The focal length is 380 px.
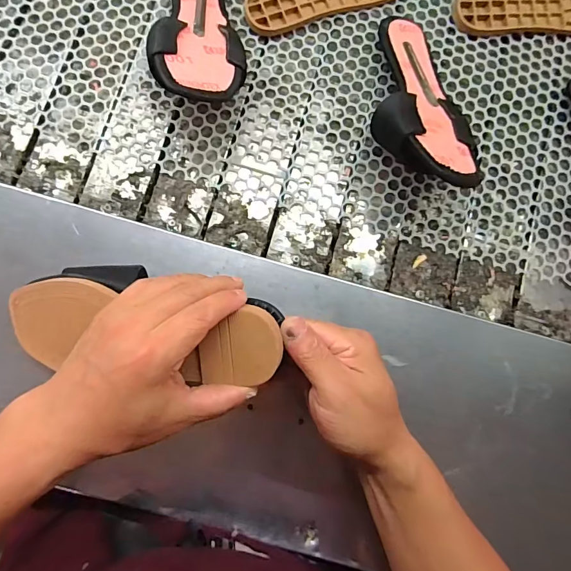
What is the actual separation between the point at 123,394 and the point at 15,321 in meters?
0.170

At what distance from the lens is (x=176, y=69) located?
30.9cm

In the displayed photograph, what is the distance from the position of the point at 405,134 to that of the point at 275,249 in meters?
0.161

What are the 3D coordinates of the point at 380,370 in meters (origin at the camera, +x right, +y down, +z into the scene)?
(0.063, 0.055, 0.272)

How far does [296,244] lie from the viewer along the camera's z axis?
39.5 cm

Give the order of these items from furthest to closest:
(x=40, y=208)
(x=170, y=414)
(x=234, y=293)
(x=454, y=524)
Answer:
(x=40, y=208) → (x=454, y=524) → (x=234, y=293) → (x=170, y=414)

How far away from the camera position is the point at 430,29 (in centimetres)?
42.7

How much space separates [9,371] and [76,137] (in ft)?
0.768

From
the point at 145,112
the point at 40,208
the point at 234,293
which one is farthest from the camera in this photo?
the point at 145,112

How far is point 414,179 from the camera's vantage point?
0.414 m

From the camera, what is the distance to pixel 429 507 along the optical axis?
283 millimetres

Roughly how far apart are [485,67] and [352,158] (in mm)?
191

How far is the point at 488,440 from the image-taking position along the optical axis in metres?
0.386

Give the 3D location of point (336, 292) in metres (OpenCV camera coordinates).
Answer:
(0.047, 0.004, 0.370)

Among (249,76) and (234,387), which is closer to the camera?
(234,387)

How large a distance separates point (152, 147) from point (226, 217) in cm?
10.8

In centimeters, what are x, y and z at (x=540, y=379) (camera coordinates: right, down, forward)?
(23.8, 8.5, 38.8)

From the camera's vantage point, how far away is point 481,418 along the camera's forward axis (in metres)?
0.383

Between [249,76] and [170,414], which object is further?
[249,76]

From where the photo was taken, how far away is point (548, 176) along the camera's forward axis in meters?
0.433

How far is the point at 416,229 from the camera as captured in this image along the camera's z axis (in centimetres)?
41.2

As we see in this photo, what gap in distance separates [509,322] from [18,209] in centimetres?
49.4

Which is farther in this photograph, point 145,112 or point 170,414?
point 145,112
